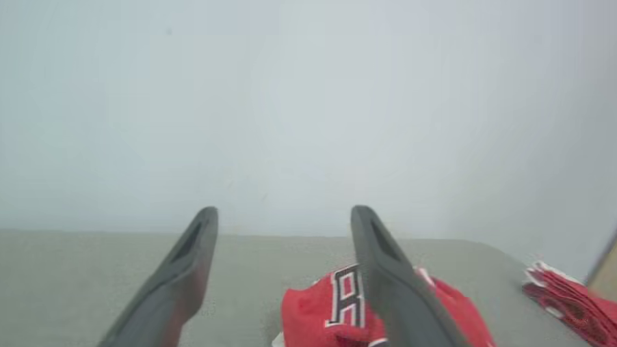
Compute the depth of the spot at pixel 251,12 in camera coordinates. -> 515 millimetres
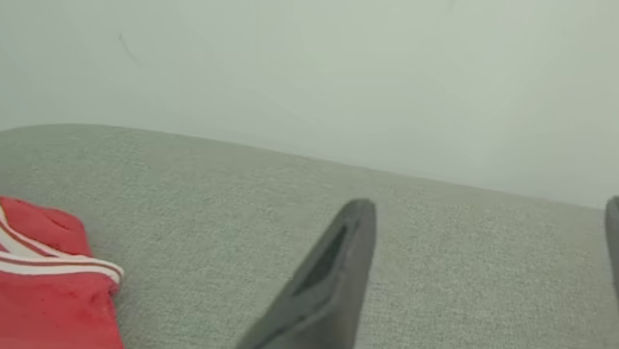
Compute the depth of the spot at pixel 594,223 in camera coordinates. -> 423 millimetres
